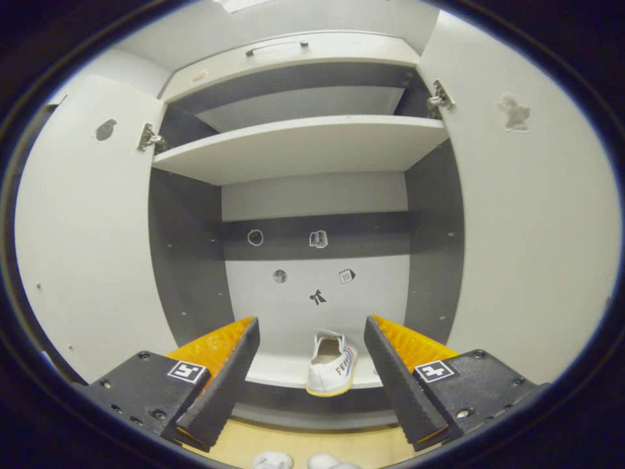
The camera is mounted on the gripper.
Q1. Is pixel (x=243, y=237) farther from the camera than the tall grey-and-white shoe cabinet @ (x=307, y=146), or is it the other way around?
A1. pixel (x=243, y=237)

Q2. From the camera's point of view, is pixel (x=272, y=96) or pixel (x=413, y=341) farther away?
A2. pixel (x=272, y=96)

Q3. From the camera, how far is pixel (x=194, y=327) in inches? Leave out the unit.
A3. 14.3

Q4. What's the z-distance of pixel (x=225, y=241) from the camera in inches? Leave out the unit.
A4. 21.5

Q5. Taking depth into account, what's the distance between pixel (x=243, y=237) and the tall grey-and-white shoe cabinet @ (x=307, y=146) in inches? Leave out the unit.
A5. 13.1

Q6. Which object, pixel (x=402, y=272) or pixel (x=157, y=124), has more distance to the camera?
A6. pixel (x=402, y=272)

